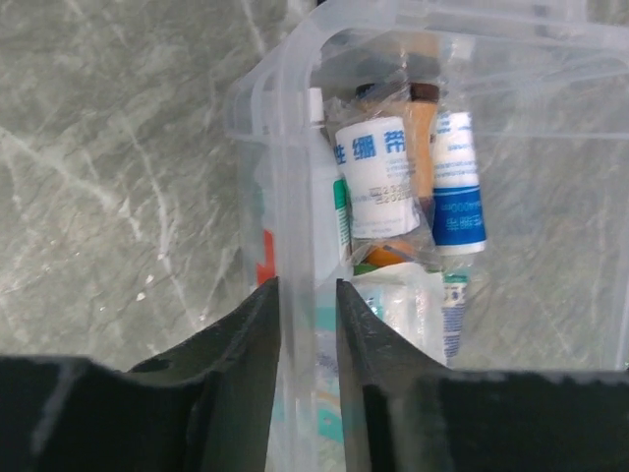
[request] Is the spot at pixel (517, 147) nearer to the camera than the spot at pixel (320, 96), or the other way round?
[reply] The spot at pixel (320, 96)
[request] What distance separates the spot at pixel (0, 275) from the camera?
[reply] Approximately 20.4 centimetres
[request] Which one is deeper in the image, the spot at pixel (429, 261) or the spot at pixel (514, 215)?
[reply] The spot at pixel (514, 215)
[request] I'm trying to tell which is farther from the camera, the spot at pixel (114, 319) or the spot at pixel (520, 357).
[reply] The spot at pixel (520, 357)
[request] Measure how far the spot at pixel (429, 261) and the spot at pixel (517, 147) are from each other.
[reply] Approximately 13.3 centimetres
